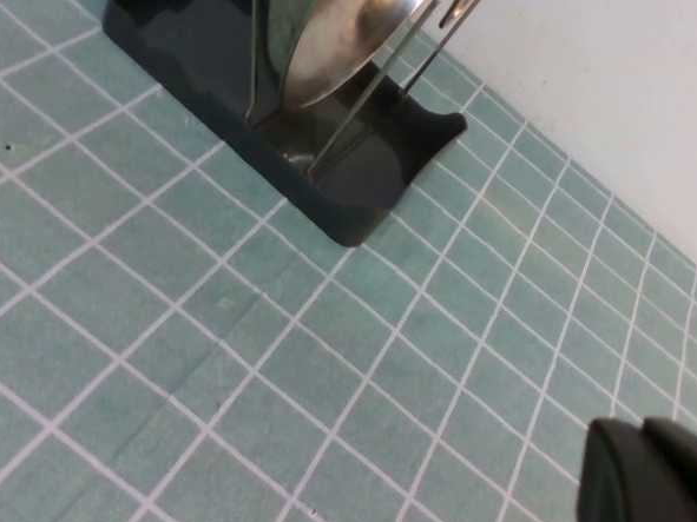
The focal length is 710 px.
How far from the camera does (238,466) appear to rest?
0.304 metres

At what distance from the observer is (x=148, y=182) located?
0.365m

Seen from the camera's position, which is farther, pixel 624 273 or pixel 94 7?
pixel 624 273

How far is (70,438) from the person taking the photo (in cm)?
27.7

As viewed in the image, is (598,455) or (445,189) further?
(445,189)

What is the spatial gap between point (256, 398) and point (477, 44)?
0.386 m

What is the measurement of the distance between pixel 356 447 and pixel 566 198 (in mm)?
310

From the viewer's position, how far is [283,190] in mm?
404

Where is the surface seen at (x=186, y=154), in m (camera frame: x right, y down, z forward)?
(-0.087, -0.057, 0.388)

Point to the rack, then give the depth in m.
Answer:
[367, 182], 0.451 m

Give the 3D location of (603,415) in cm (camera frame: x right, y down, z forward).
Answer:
(15.7, 9.5, 43.9)

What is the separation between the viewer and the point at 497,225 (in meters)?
0.495

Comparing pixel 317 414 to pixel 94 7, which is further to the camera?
pixel 94 7

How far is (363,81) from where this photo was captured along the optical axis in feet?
1.627

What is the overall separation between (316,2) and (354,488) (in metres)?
0.220

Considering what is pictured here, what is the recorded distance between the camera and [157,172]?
37.1 cm

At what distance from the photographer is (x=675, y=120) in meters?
0.557

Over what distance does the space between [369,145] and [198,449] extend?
0.245 metres
